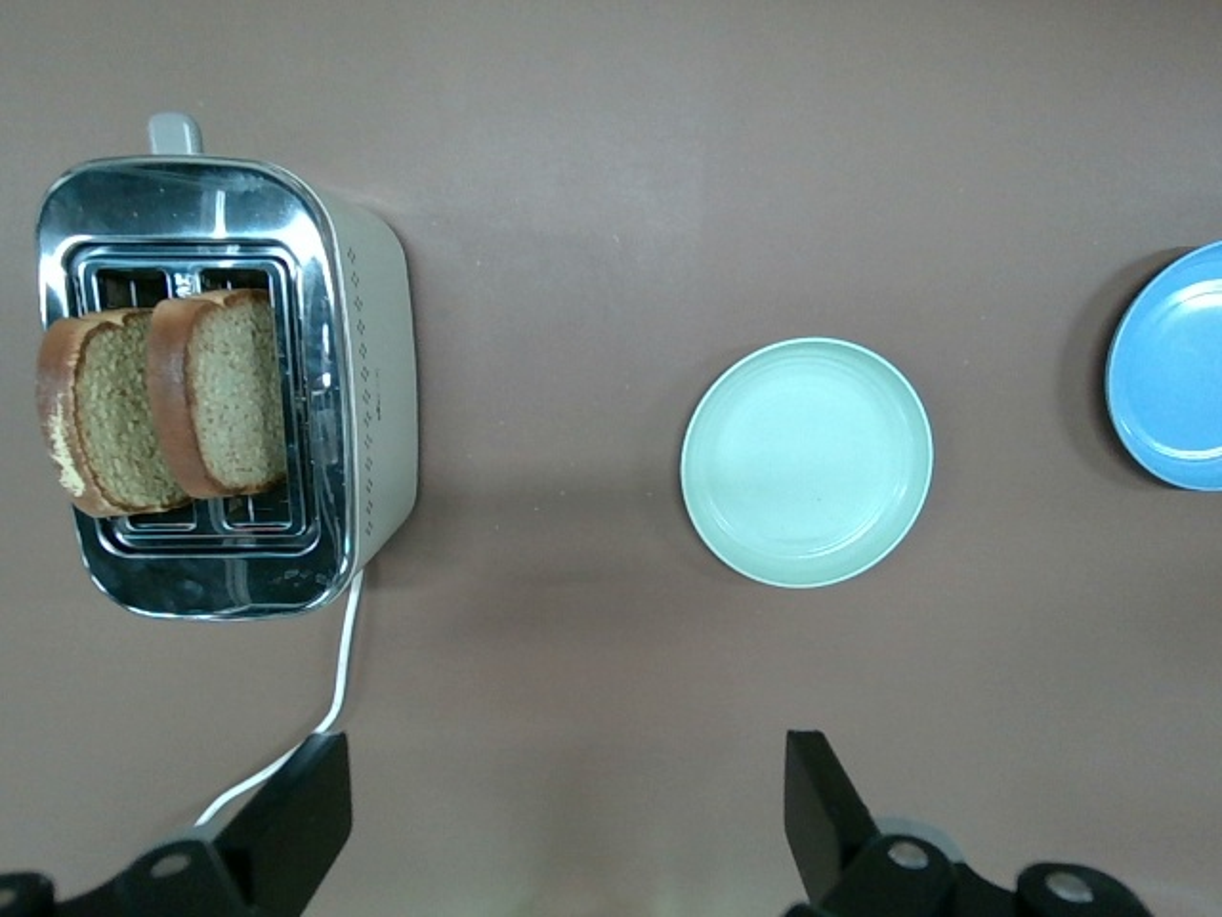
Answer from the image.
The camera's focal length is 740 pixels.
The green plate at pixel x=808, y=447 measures 8 inches across.
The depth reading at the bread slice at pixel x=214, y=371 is 14 inches.
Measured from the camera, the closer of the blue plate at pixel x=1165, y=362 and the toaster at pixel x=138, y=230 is the toaster.
